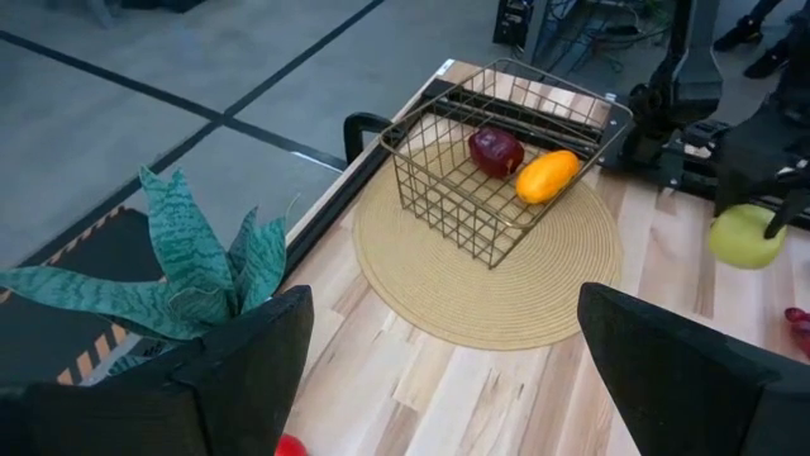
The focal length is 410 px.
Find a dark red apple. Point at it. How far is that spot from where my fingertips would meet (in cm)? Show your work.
Where the fingertips would meet: at (446, 304), depth ≈ 11.0 cm
Dark red apple: at (496, 150), depth ≈ 60.1 cm
Forward = object depth - fingertip depth = 60.1 - 11.0 = 49.1 cm
Right of the fingertips ≈ 11.9 cm
Down from the fingertips ≈ -13.9 cm
Total distance = √(forward² + right² + down²) = √(49.1² + 11.9² + (-13.9)²) = 52.4 cm
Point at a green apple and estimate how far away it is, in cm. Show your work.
Location: (741, 247)
Edge pixels: (736, 266), (756, 206)
Apparent size = √((756 - 736)² + (266 - 206)²) = 63 px
True size ≈ 7.2 cm
Distance from the camera = focal length × true size / apparent size = 410 × 7.2 / 63 = 46.9 cm
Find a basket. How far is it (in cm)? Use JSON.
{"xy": [513, 99], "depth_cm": 77.2}
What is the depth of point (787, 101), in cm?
37.9
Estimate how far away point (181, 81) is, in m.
2.470
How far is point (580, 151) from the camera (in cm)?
67.6
